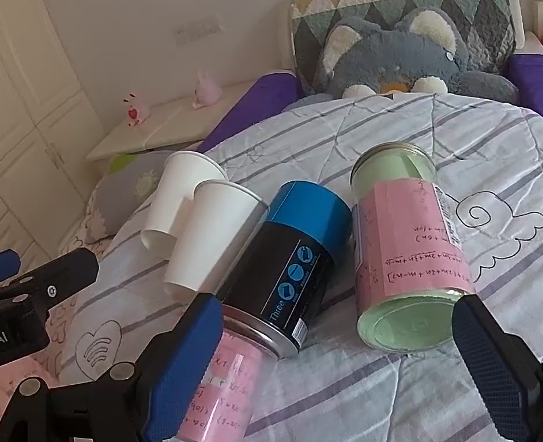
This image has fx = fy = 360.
The spot at x=477, y=268 to the spot at x=40, y=263, how far? I need it in centimeters. Tell me briefly.
198.5 cm or so.
Out of the spot at x=279, y=344 and the spot at x=178, y=359, which is closer in? Answer in a sentence.
Pretty sure it's the spot at x=178, y=359.
What's the depth of the spot at x=96, y=218 in this frame? I need it in centimeters. Answer in a sentence.
The depth is 127.3 cm.
does the spot at x=40, y=263 exceed 90 cm in distance from the camera
yes
I'd like to know how much farther the spot at x=169, y=57 is than the spot at x=281, y=68 from where the camera is. I need it in centimeters. Answer in a sentence.
My estimate is 37.5 cm.
Tell me how far into the scene the spot at x=477, y=268 sits, measured from the camera. I need it in centimeters. Tell me briefly.
20.7 cm or so.
